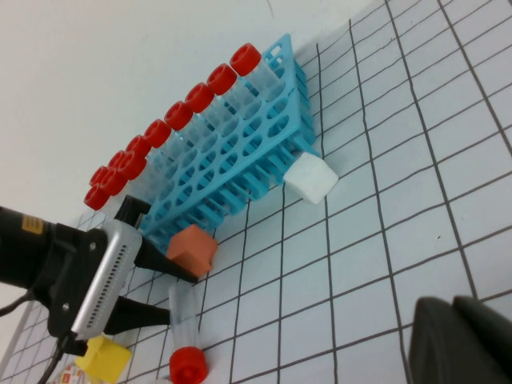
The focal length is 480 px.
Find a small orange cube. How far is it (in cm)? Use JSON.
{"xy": [193, 247], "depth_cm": 46.6}
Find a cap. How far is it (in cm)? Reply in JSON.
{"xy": [246, 58], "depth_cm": 46.7}
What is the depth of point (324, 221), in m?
0.409
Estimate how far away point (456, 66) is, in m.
0.412
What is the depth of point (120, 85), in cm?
69.3
